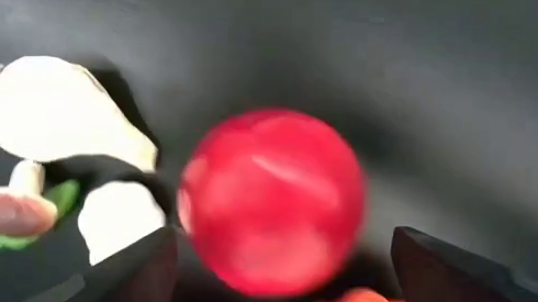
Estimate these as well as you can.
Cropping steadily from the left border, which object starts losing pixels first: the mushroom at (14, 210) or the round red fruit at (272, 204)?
the mushroom
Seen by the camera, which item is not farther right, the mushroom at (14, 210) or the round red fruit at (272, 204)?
the mushroom
